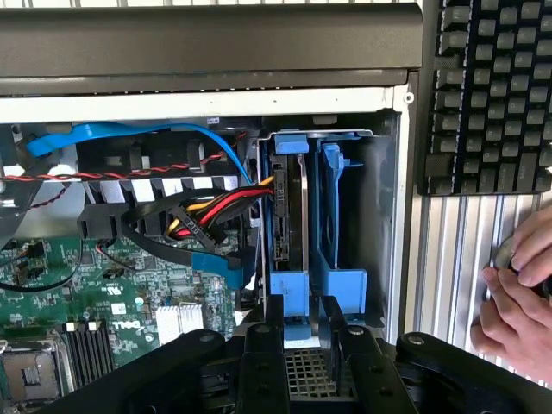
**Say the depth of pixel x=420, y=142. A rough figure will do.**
0.32 meters

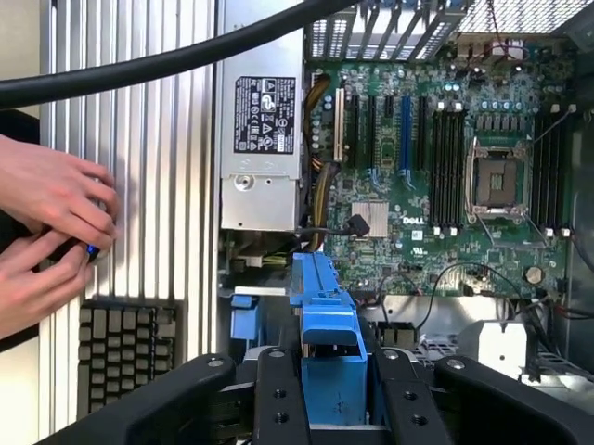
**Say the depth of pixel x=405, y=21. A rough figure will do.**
0.36 meters

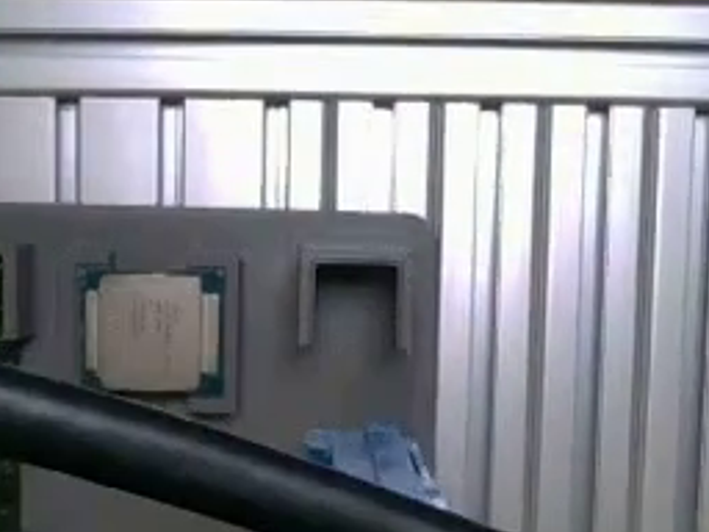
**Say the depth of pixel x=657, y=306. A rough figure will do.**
0.42 meters

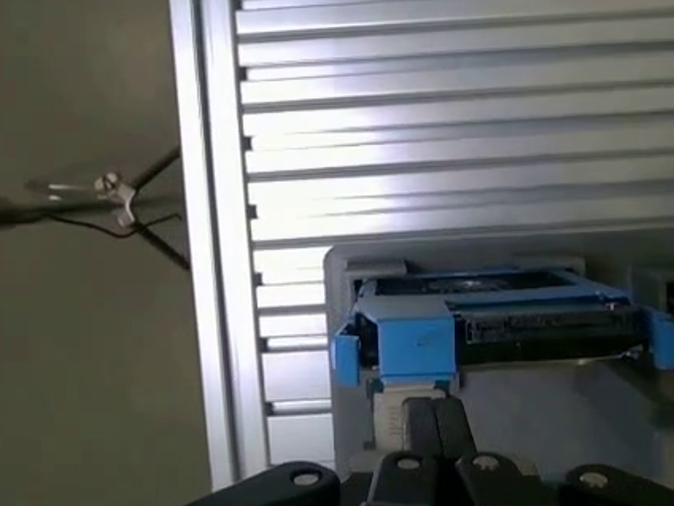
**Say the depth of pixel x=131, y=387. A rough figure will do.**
1.27 meters

